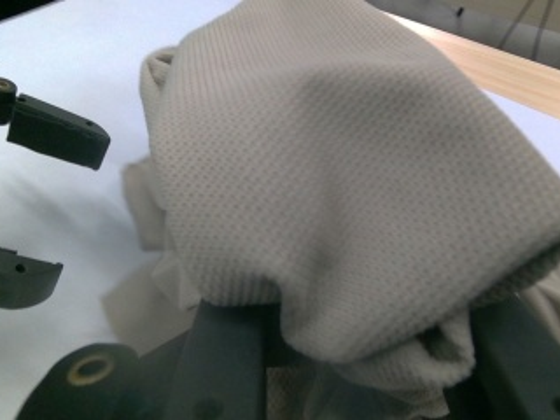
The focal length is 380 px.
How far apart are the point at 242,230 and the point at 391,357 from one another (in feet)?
0.11

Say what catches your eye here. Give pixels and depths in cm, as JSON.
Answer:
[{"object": "cloth", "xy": [352, 202], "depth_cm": 6.6}]

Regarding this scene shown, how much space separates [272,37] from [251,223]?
4.6 cm

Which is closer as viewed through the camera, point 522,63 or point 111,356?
point 111,356

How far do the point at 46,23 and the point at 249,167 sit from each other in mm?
416

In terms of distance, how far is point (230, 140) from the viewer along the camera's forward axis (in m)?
0.07

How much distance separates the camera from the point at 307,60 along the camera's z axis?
2.95 inches

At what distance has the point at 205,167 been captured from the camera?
67 mm

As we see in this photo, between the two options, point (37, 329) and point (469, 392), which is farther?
point (37, 329)

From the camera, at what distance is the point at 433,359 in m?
0.06

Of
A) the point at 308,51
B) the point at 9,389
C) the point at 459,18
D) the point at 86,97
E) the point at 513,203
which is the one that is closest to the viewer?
the point at 513,203

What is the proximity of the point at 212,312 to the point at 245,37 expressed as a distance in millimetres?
61

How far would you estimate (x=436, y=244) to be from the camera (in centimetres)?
6.0

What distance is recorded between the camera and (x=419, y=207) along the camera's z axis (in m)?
0.06

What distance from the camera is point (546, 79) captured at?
0.31m

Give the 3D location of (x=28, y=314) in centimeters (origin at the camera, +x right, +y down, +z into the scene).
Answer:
(-11.7, 4.9, 18.3)

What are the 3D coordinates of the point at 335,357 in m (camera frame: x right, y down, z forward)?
(0.010, 0.026, 0.065)

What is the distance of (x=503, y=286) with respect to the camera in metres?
0.06
